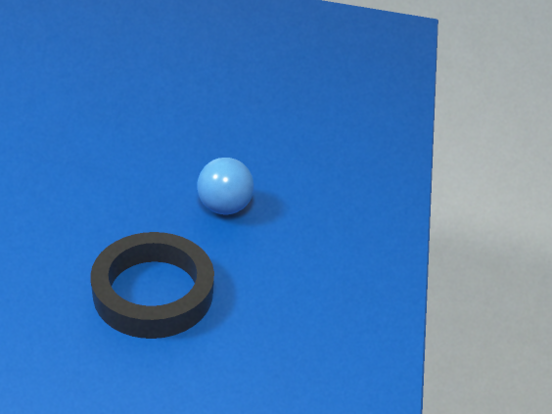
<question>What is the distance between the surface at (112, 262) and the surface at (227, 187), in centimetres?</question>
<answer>13.4</answer>
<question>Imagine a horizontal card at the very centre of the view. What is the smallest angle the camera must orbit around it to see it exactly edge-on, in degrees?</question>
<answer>39</answer>
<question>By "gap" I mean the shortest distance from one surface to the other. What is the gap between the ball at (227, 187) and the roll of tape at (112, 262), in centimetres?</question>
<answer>5.5</answer>
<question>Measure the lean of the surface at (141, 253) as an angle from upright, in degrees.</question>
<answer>0</answer>
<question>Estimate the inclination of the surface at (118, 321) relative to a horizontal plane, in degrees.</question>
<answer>90</answer>
